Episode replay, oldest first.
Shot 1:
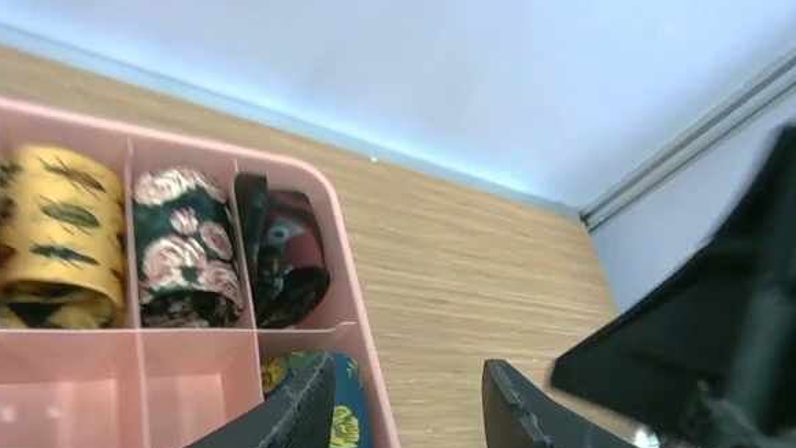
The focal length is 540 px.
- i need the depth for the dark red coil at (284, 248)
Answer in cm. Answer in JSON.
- {"estimate_cm": 31.4}
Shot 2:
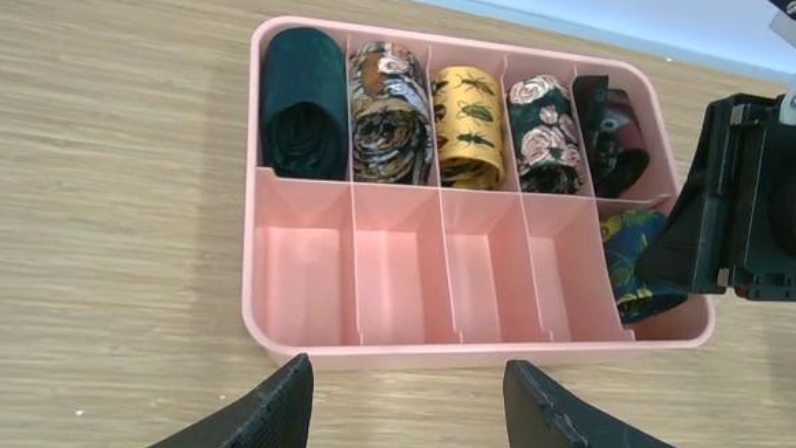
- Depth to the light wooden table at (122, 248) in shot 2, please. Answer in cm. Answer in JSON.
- {"estimate_cm": 36.6}
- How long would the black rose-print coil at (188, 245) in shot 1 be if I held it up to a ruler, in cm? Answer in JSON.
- {"estimate_cm": 8.9}
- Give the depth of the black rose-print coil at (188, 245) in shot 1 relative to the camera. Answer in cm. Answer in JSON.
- {"estimate_cm": 27.7}
